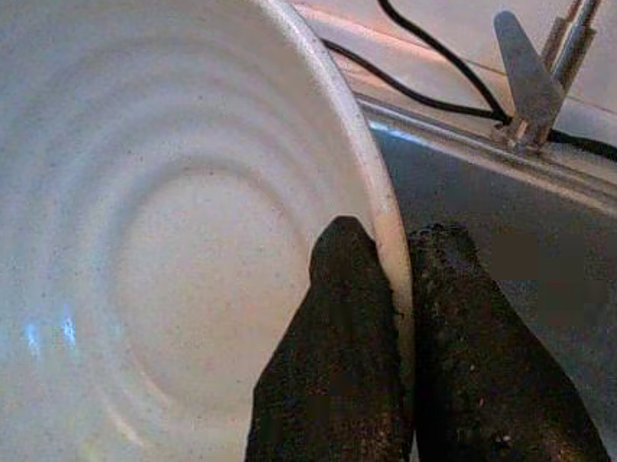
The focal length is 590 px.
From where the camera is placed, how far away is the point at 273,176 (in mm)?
135

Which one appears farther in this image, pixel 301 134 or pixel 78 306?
pixel 78 306

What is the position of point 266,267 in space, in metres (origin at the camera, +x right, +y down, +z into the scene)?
(-0.010, 0.009, 0.140)

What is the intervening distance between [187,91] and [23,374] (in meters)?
0.09

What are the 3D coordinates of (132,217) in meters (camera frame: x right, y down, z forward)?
(-0.049, -0.004, 0.165)

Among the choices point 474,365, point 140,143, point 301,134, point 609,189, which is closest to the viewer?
point 474,365

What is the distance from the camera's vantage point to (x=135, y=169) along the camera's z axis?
0.16 m

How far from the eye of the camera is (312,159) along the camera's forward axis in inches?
4.70

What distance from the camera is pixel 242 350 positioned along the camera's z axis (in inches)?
5.76

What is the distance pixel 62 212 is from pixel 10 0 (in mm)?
60

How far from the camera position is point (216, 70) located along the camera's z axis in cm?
13.1

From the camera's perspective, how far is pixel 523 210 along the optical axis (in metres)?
0.37

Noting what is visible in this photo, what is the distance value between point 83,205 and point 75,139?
0.02m

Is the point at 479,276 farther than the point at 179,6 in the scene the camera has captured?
No

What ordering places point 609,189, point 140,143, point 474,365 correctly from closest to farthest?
1. point 474,365
2. point 140,143
3. point 609,189

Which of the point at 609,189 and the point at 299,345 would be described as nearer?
the point at 299,345

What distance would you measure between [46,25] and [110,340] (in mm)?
85

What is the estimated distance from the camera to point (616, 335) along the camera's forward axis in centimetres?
37.8

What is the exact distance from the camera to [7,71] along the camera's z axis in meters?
0.15

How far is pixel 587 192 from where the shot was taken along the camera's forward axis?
36.6cm

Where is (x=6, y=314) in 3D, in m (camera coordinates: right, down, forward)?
(-0.085, 0.023, 0.171)
